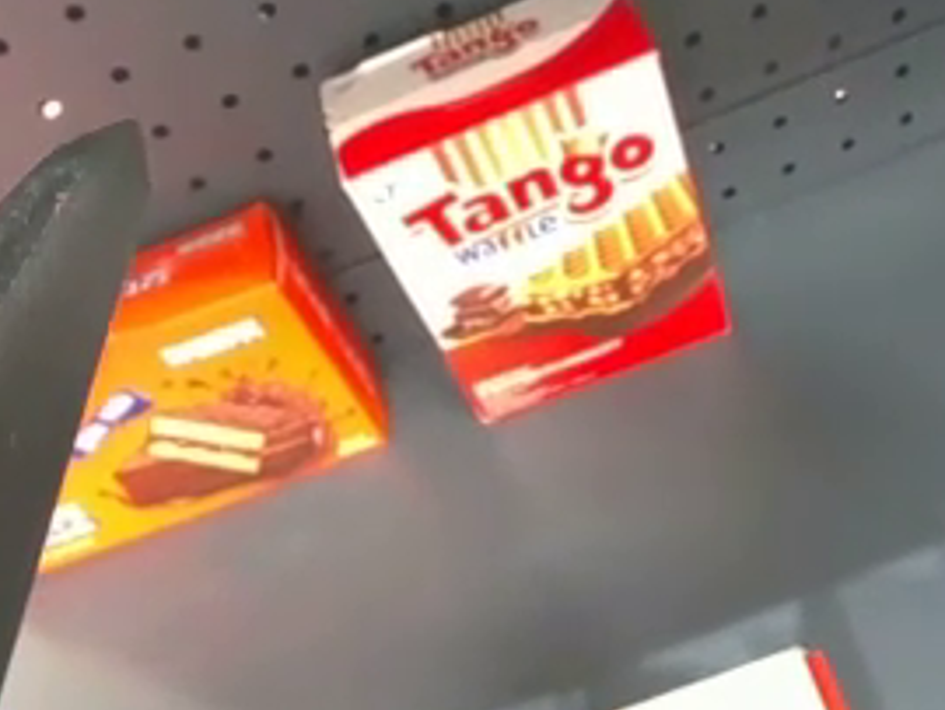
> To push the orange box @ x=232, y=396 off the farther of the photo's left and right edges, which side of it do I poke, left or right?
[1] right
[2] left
2
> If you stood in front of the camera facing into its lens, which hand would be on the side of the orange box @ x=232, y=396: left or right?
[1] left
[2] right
2
